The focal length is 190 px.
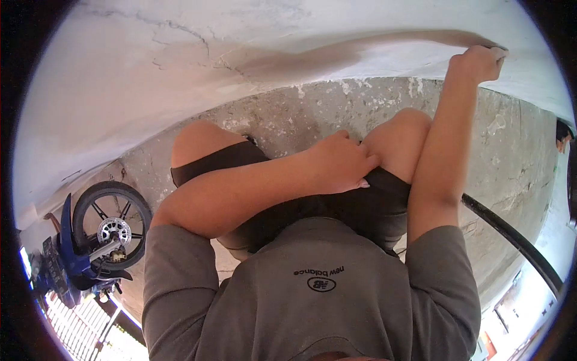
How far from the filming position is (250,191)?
0.740 feet

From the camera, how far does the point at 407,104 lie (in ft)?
1.970

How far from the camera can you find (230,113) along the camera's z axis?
0.609 meters

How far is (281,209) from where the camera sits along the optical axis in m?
0.422

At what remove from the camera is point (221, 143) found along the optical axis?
0.266m

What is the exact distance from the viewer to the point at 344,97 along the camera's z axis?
0.599 m

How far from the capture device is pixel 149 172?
0.684 meters

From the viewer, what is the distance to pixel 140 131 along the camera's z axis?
54.2cm
